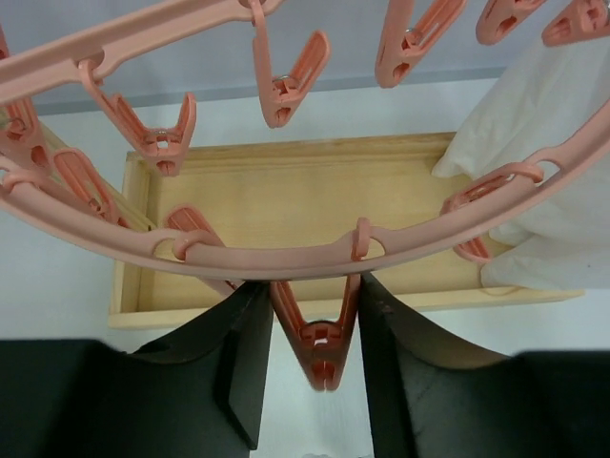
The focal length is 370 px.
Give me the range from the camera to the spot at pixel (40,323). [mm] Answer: Roughly 483 millimeters.
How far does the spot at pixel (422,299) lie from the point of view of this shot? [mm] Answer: It's roughly 438 millimeters from the lens.
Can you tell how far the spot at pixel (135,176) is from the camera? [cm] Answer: 50.1 centimeters or so.
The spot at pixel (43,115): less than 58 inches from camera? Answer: Yes
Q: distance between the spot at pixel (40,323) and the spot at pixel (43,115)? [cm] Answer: It comes to 33.7 centimeters.
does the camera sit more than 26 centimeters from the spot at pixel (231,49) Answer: Yes
